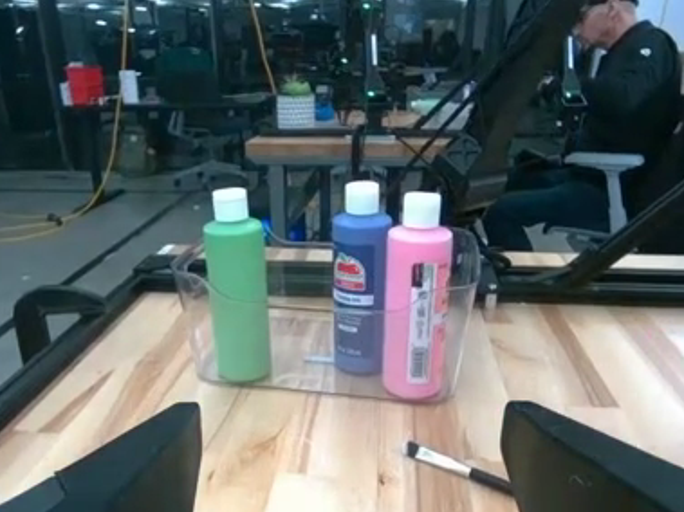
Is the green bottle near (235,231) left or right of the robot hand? Left
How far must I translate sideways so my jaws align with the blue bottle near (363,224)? Right: 1.2 in
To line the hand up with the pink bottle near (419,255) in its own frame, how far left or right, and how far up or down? Right: 2.7 in; down: 1.6 in
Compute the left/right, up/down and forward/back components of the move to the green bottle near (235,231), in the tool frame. Left: 2.7 in; down: 1.3 in; forward: 14.3 in
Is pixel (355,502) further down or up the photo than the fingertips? Down
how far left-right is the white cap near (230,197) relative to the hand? Left: 2.9 in
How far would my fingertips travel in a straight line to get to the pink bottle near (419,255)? 12.9 in
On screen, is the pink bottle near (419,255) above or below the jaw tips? Above
